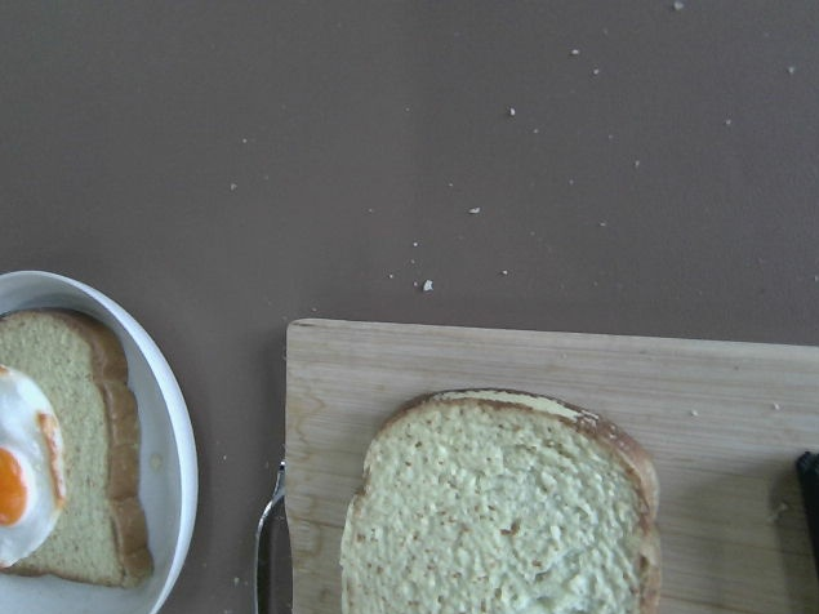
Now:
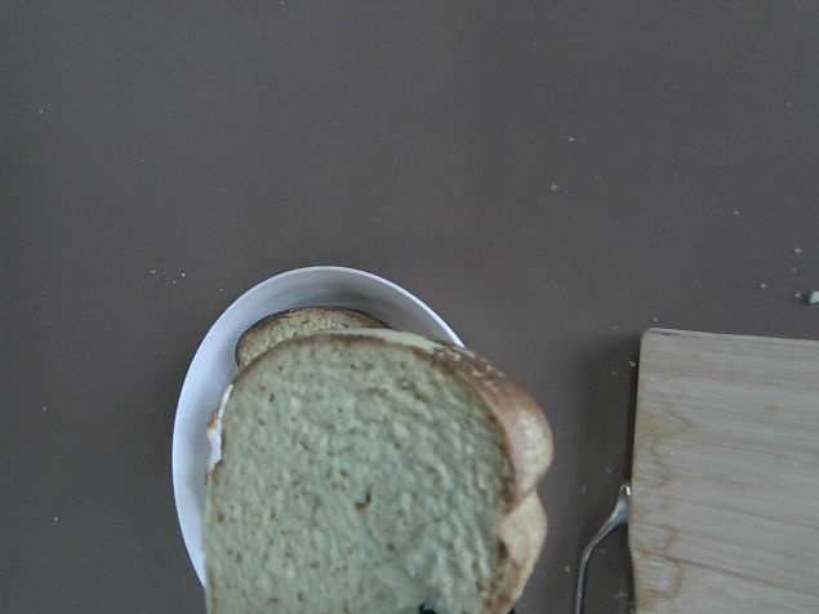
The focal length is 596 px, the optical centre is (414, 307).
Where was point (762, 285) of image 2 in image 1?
[390, 276]
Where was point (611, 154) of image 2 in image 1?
[276, 155]
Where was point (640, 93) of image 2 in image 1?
[295, 97]
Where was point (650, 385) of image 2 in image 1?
[294, 371]
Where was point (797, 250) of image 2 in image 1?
[415, 244]
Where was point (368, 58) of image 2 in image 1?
[76, 56]
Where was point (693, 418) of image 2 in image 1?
[326, 399]
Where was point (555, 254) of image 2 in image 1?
[236, 250]
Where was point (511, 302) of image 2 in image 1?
[204, 296]
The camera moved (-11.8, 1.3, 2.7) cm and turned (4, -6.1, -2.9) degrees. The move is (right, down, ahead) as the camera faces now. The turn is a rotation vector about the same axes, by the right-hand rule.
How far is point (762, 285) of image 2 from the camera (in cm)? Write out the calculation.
Same point in image 1: (390, 276)
Lens distortion: small
With the camera's turn undone = (390, 276) rotated by (-4, 6.1, 2.9) degrees = (454, 318)
Disparity in x = 454 - 762 = -308 px
Pixels from centre = 454 - 414 = 40 px
Depth = (focal length * move right - pixels from centre * move ahead) / disparity = (596 * (-11.8) - 40 * 2.7) / (-308) = (-7032.8 - 108) / (-308) = -7140.8 / (-308) = 23.2 cm
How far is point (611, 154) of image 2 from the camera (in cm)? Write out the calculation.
Same point in image 1: (276, 155)
Lens distortion: small
With the camera's turn undone = (276, 155) rotated by (-4, 6.1, 2.9) degrees = (350, 196)
Disparity in x = 350 - 611 = -261 px
Pixels from centre = 350 - 414 = -64 px
Depth = (focal length * move right - pixels from centre * move ahead) / disparity = (596 * (-11.8) - (-64) * 2.7) / (-261) = (-7032.8 - (-172.8)) / (-261) = -6860 / (-261) = 26.3 cm
